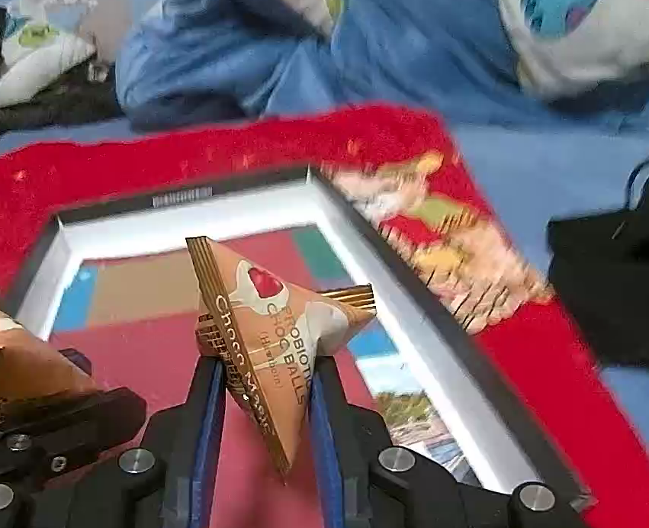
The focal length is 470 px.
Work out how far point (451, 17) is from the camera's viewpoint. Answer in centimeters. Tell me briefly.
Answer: In camera coordinates, point (451, 17) has a depth of 67.1 centimeters.
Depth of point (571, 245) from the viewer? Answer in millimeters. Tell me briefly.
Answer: Relative to the camera, point (571, 245) sits at a depth of 321 millimeters.
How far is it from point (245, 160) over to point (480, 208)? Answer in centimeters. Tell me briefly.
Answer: Taking depth into account, point (245, 160) and point (480, 208) are 26.7 centimeters apart.
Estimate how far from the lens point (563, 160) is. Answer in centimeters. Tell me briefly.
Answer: Point (563, 160) lies at roughly 49.9 centimeters from the camera.
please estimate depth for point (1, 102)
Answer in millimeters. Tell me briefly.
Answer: Looking through the camera, point (1, 102) is about 929 millimeters away.
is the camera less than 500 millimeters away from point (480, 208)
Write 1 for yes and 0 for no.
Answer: 1
